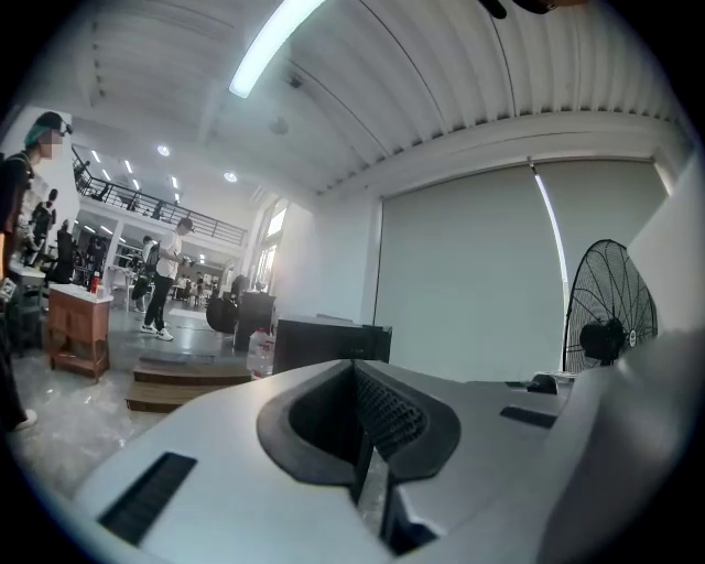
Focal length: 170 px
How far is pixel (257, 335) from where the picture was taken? About 191.8 centimetres.
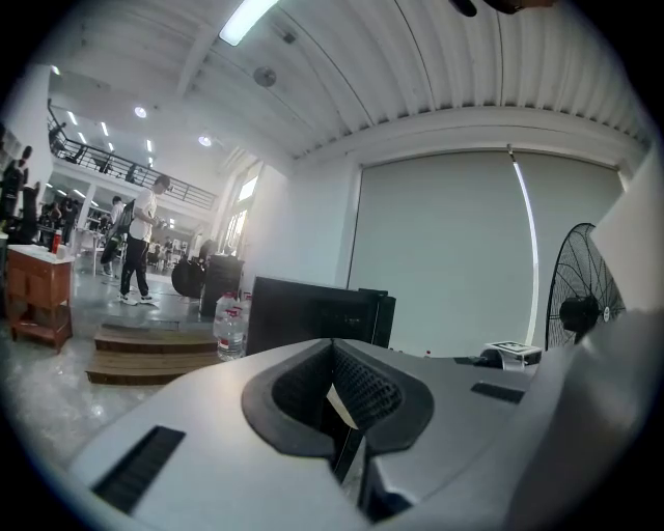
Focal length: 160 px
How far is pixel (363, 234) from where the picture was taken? About 192.2 centimetres.
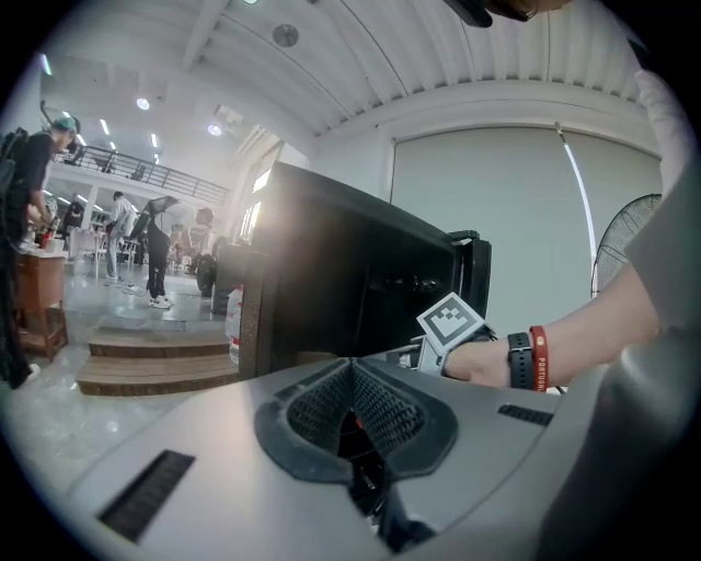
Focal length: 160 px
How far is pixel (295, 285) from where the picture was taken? About 50.0 centimetres.
